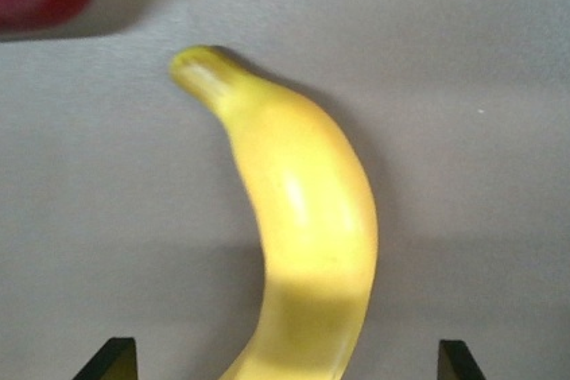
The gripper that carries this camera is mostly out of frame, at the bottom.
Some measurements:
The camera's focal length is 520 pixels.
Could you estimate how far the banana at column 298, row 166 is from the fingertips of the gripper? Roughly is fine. The banana at column 298, row 166 is 0.06 m away.
